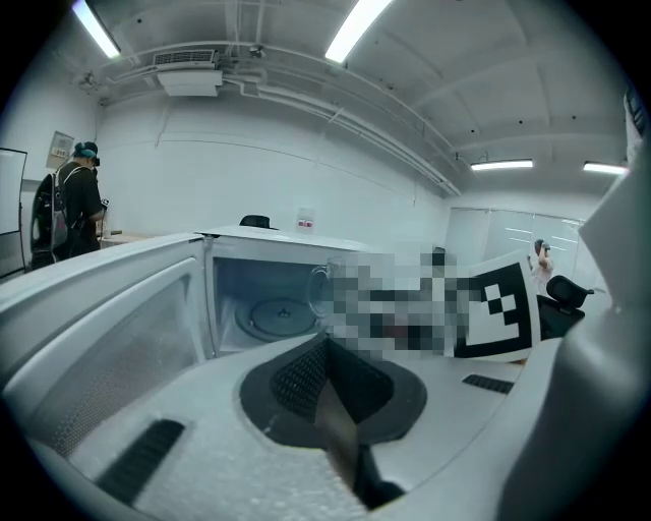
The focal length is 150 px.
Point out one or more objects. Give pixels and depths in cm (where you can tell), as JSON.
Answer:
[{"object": "round turntable", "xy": [276, 316], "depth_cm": 34.8}, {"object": "person", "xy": [76, 209]}]

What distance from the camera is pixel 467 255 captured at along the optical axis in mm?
3107

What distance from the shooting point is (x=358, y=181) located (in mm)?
2577

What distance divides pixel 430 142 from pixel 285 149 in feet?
9.380

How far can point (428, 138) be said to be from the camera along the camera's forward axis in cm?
229.7

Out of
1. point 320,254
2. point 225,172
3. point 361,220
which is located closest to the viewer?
point 320,254

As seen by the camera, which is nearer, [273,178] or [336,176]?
[273,178]

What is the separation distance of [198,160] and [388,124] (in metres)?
3.281

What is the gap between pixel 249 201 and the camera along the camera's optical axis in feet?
6.640

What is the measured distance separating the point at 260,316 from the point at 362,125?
9.120 ft

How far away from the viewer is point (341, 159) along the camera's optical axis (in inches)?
93.86

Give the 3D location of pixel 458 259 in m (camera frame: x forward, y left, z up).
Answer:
(3.320, -3.487, -0.030)

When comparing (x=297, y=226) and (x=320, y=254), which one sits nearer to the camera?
(x=320, y=254)

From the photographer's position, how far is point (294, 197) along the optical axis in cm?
224.4

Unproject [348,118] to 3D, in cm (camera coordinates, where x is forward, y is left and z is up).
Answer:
(182.3, -33.8, 211.4)

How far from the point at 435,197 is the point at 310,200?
347.4 cm

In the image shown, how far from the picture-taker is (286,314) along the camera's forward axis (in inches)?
13.87

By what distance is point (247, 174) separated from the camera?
1928mm
